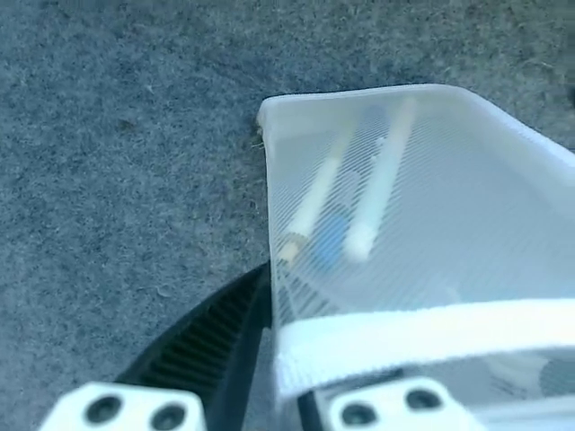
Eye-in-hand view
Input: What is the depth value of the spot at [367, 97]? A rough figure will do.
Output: Somewhere near 10 inches.
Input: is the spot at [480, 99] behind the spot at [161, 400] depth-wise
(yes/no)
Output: yes
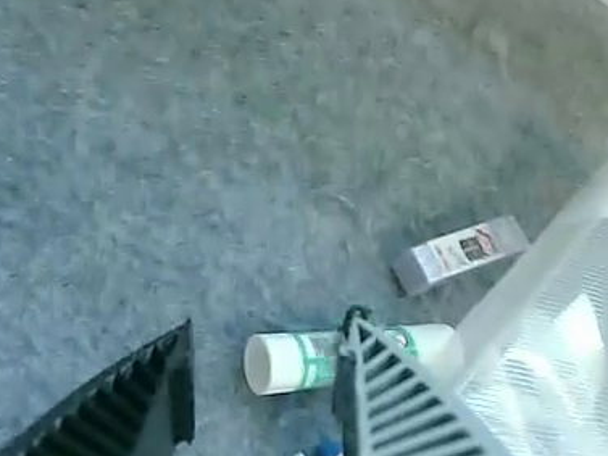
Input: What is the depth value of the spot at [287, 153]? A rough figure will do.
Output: Somewhere near 11 inches.
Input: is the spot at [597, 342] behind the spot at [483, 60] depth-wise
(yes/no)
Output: no
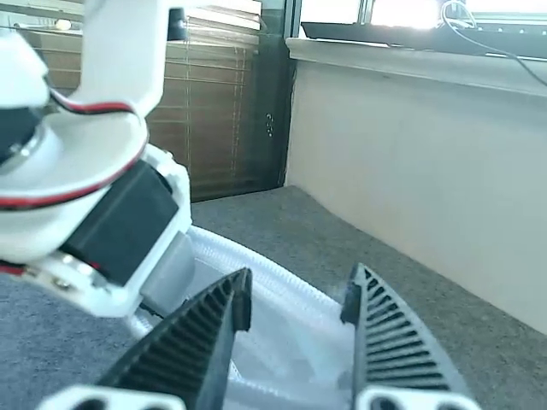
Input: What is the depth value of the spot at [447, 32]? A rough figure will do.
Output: Somewhere near 17 inches.
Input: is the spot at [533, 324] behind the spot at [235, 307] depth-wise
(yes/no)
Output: yes
